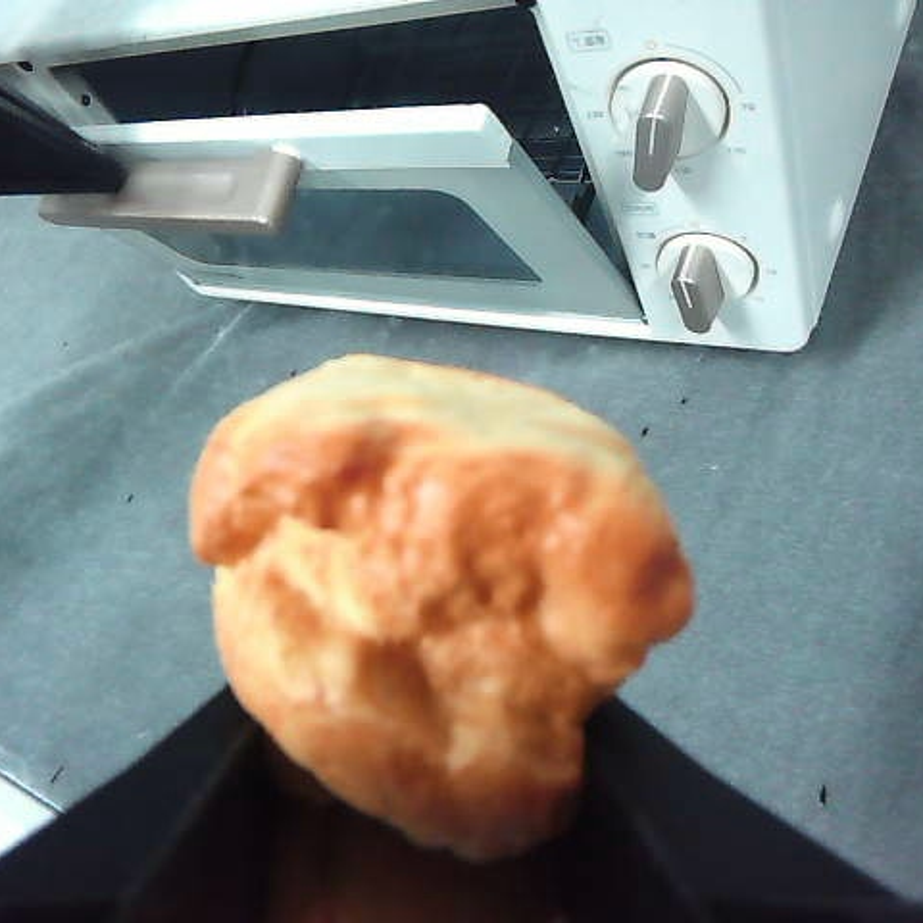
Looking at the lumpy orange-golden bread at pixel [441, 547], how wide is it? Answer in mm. 47 mm.
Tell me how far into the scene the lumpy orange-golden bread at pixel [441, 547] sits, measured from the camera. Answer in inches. 3.1 in.
